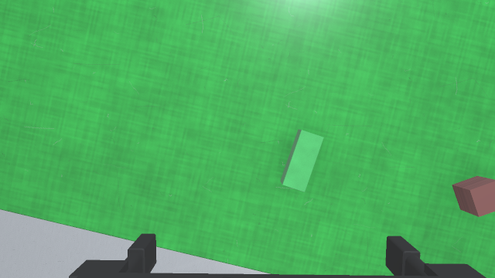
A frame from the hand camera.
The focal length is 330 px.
Q1. Would the block near (302, 160) remain out ahead of the end effector after it moves 10 cm forward?
A1. yes

Q2. From the wrist camera, does the block near (476, 195) show up left or right of the gripper?
A2. right

Q3. The block near (302, 160), left or right of the fingertips, and how much? Measure in cm.
A3. 5.7 cm to the right

Q4. In gripper-forward terms, how far away is the block near (476, 195) from the tips? Measure in cm.
A4. 26.3 cm

Q5. Need to know: does aligning with the spot at (175, 70) require a leftward move of the jaws?
A5. yes

Q6. Nearest to the fingers out of the spot at (35, 96) and the spot at (122, 235)?
A6. the spot at (122, 235)

Q7. Teleop check: in the wrist view, should I jog up or down to line up with the block near (302, 160), and how far? Measure in cm.
A7. 0.1 cm up

